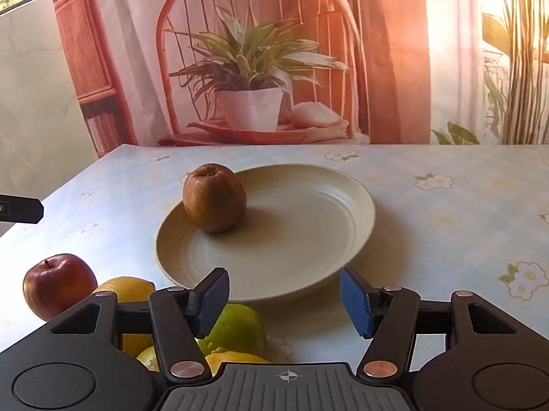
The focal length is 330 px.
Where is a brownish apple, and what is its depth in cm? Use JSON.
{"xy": [214, 204], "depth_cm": 28.9}
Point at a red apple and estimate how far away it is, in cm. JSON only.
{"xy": [59, 285], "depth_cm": 20.3}
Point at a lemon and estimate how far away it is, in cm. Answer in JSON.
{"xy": [129, 287], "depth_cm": 19.3}
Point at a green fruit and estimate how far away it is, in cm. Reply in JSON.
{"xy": [236, 329], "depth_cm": 16.7}
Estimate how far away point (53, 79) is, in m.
0.803
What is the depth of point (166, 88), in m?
0.638
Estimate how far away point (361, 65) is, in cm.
49.4
